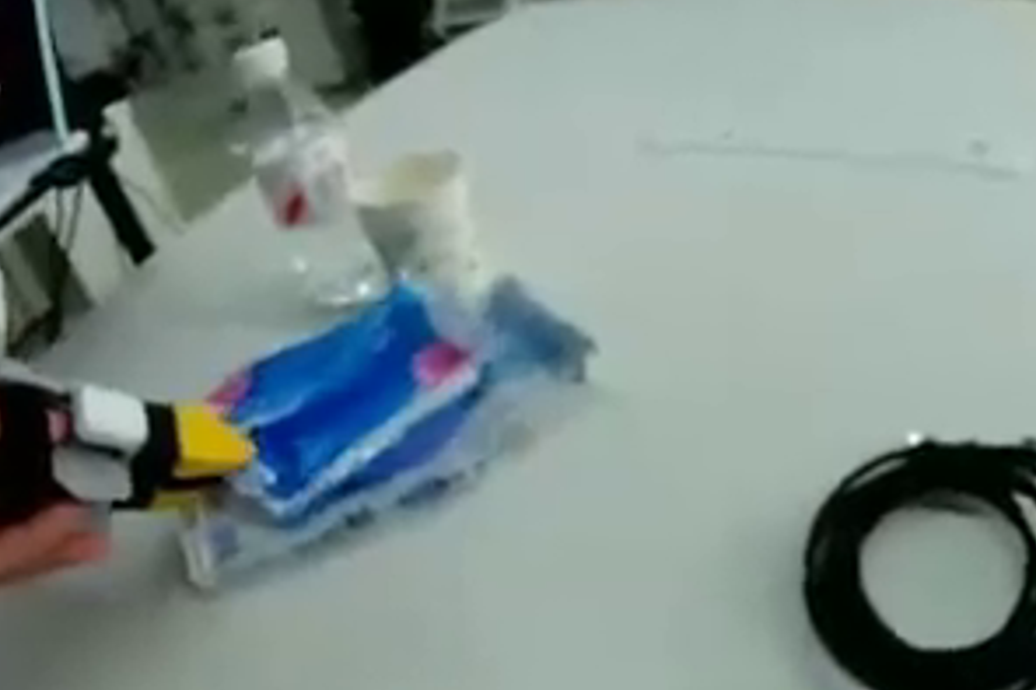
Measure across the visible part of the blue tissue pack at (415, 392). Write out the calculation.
Real size ≈ 19.8 cm
Edge pixels: (198, 509), (559, 315)
Size in the image = √((559 − 198)² + (509 − 315)²) = 410 px
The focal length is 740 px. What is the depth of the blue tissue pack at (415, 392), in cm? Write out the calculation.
Depth = focal length × real size ÷ size in the image = 740 × 19.8 ÷ 410 = 35.7 cm
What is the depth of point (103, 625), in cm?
30.5
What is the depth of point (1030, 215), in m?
0.378
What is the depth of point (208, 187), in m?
3.094
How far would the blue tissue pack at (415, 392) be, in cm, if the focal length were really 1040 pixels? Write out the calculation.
Depth = focal length × real size ÷ size in the image = 1040 × 19.8 ÷ 410 = 50.2 cm
